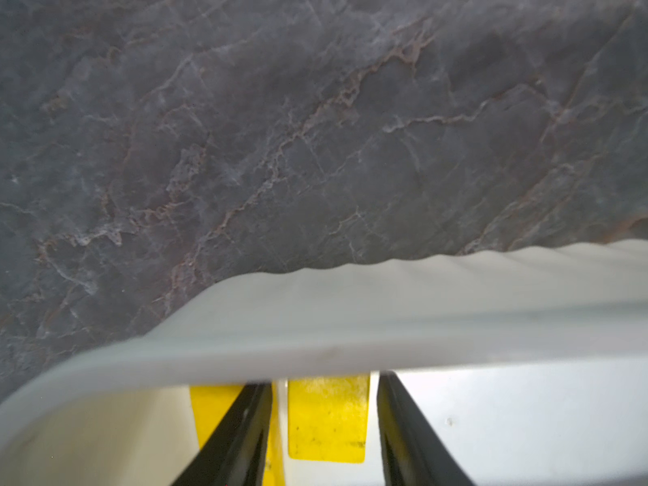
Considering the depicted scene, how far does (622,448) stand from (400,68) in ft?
0.564

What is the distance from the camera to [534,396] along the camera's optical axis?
11.4 cm

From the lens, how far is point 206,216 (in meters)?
0.103

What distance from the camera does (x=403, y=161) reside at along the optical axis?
9.6 cm

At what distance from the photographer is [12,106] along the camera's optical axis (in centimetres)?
9.5

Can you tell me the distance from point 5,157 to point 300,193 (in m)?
0.112

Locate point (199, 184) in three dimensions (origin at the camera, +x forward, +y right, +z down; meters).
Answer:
(0.100, -0.046, -0.020)

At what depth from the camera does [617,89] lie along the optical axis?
88 mm

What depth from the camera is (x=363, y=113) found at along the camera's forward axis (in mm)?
92

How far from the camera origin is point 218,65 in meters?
0.090

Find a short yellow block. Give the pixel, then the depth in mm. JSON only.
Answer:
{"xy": [327, 420], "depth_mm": 109}

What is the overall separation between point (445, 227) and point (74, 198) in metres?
0.141

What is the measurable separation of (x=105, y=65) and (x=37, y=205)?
0.058m

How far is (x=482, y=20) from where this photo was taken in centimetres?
8.5

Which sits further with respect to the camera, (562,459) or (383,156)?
(562,459)

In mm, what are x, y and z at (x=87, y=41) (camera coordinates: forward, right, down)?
(89, -80, -64)

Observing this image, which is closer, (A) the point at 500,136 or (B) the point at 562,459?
(A) the point at 500,136

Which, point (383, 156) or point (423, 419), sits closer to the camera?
point (423, 419)
